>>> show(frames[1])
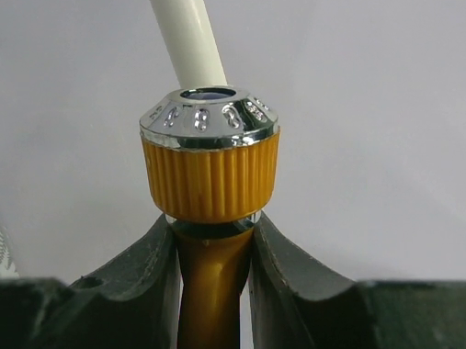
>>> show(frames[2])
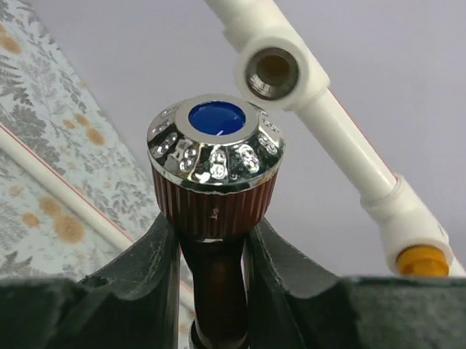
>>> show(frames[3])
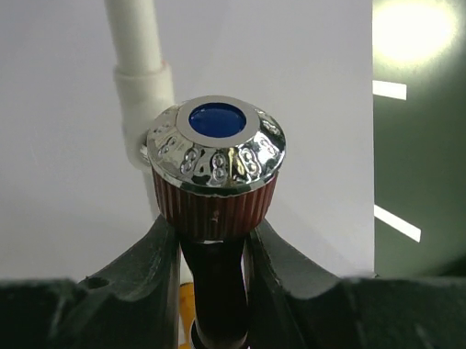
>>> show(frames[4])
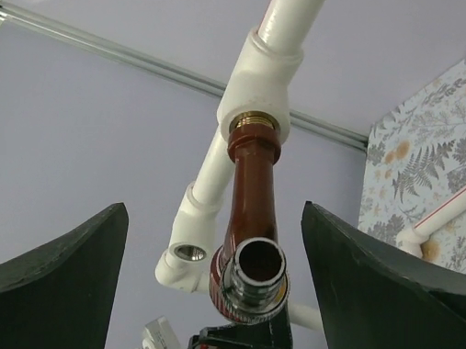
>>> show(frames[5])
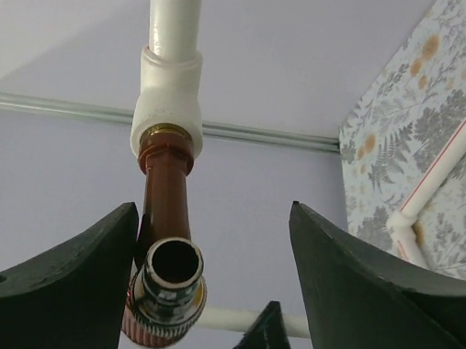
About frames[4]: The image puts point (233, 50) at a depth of 0.77 m.
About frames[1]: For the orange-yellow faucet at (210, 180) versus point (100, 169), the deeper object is point (100, 169).
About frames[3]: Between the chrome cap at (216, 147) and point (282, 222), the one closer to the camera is the chrome cap at (216, 147).
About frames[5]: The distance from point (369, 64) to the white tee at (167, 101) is 0.64 m.
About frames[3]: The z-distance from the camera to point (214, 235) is 0.11 m.
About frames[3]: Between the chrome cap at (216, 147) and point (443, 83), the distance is 1.59 m.
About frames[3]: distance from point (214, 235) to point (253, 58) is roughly 0.61 m
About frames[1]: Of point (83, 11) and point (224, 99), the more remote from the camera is point (83, 11).
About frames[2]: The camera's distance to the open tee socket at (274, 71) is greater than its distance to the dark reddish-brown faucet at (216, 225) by 0.08 m.
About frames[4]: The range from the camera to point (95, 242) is 0.11 m.
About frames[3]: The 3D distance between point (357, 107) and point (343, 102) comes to 0.04 m.
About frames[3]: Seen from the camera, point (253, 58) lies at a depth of 0.67 m.
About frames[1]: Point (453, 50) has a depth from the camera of 0.55 m.
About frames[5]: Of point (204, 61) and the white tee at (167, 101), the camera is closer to the white tee at (167, 101).
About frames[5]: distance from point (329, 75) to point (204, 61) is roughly 0.26 m
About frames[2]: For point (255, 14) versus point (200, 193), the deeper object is point (255, 14).
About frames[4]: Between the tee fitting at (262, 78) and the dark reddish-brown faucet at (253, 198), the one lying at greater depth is the tee fitting.
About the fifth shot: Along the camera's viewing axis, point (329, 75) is 0.75 m out.
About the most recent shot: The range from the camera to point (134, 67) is 0.75 m.
